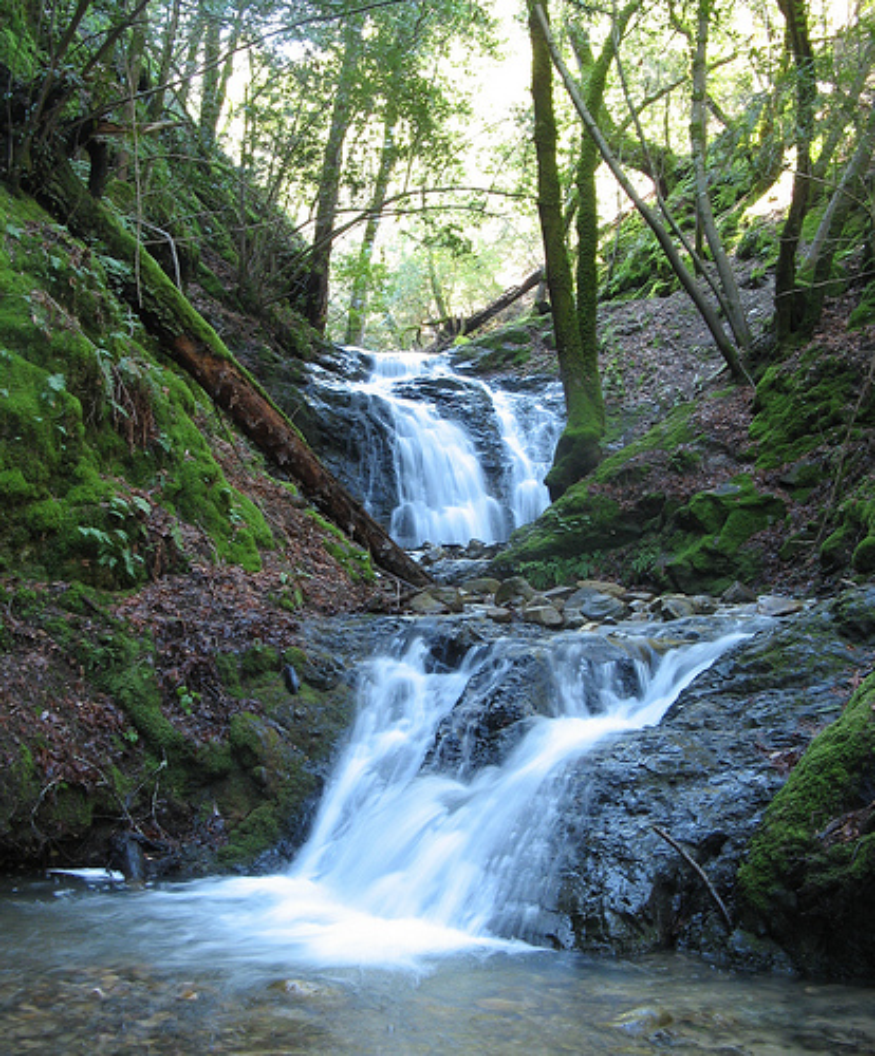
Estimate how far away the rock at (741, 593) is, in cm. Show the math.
Edges: (721, 596), (756, 596)
True size ≈ 38.9 cm
Size in pixels = 756 - 721 = 35 px
Focal length ≈ 800 px
Depth = focal length · true size / size in pixels = 800 · 38.9 / 35 = 889.1 cm
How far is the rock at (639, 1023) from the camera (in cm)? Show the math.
Edges: (612, 1021), (673, 1021)
True size ≈ 21.4 cm
Size in pixels = 673 - 612 = 61 px
Depth = focal length · true size / size in pixels = 800 · 21.4 / 61 = 280.7 cm
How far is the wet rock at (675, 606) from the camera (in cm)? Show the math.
Edges: (659, 608), (694, 608)
True size ≈ 34.6 cm
Size in pixels = 694 - 659 = 35 px
Depth = focal length · true size / size in pixels = 800 · 34.6 / 35 = 790.9 cm
